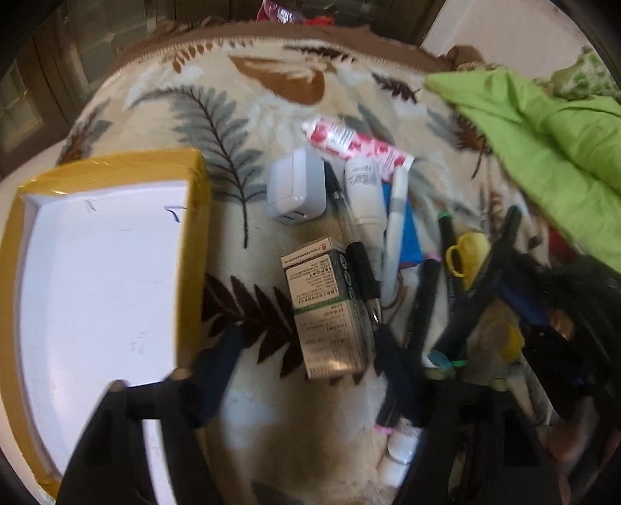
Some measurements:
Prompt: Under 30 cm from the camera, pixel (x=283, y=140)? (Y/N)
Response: Y

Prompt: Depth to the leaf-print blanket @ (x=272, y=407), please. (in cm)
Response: 13.4 cm

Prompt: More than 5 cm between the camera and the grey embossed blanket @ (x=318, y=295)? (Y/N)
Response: I don't see any grey embossed blanket in this image.

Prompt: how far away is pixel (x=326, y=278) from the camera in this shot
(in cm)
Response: 12.5 cm

